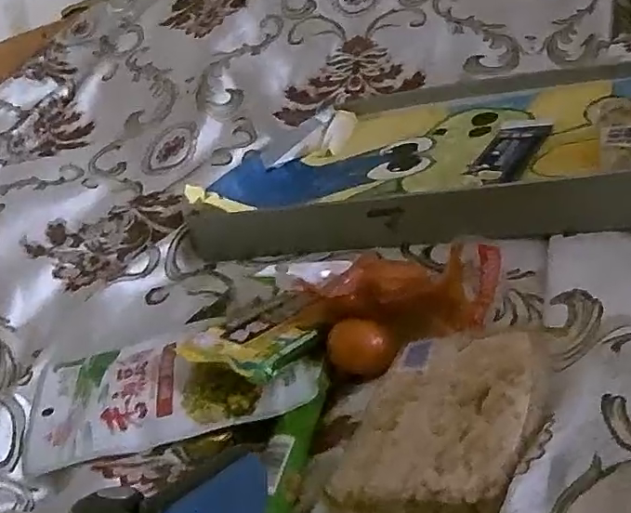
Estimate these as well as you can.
Question: camera to pixel 217,190 distance pls
In millimetres, please. Number only.
Answer: 540

Question: Figure out whether pixel 329,508 or pixel 137,170 is nearer the camera.
Answer: pixel 329,508

Question: From where the camera stands, is pixel 390,455 or pixel 57,71 closer?
Answer: pixel 390,455

Question: How far into the scene is pixel 444,97, counting from the camera (millimetres)? Number only.
Answer: 629

Question: what is distance of pixel 475,395 to the camera
In millimetres, please. Number only.
Answer: 266

Question: Compute the norm of the vector from pixel 57,71 to pixel 475,395. In millimetres, please. Number only.
Answer: 913

Question: How far from pixel 444,97 is pixel 329,508 (millimetres)? Number only.
Answer: 460

